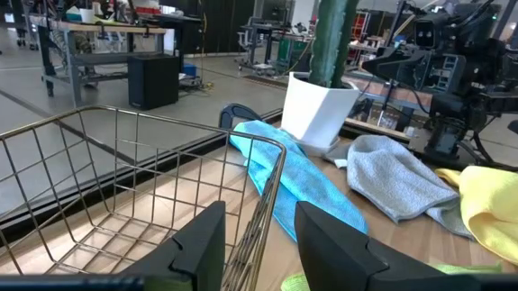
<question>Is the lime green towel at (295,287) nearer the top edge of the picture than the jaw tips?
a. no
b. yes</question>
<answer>a</answer>
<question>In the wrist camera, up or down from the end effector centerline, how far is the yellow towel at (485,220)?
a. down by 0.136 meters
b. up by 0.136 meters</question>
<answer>a</answer>
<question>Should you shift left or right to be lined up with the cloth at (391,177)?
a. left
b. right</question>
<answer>b</answer>
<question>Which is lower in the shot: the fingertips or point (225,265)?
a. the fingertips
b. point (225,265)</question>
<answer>b</answer>
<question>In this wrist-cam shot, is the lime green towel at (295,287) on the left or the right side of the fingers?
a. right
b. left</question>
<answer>a</answer>
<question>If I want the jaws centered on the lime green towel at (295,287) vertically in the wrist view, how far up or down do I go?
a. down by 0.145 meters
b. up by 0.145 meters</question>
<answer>a</answer>
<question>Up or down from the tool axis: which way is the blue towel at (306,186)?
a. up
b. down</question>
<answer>b</answer>
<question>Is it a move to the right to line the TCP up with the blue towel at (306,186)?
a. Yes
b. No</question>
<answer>a</answer>
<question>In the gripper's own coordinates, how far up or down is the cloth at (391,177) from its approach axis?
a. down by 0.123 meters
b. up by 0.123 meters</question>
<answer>a</answer>
